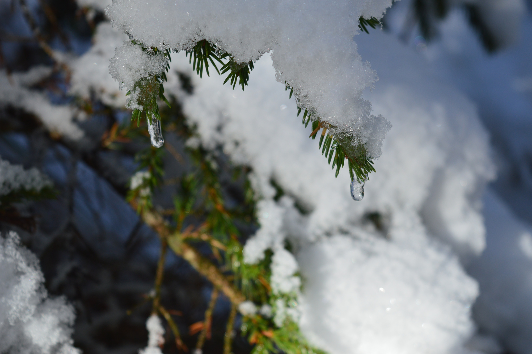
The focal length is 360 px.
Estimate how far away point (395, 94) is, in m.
0.357
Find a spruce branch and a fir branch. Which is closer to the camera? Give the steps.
Spruce branch: at (338, 146), depth ≈ 17.6 cm
Fir branch: at (190, 254), depth ≈ 30.9 cm
Compare the depths: 17.6 < 30.9
Closer: spruce branch
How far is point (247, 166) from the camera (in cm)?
33.8
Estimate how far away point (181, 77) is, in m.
0.353
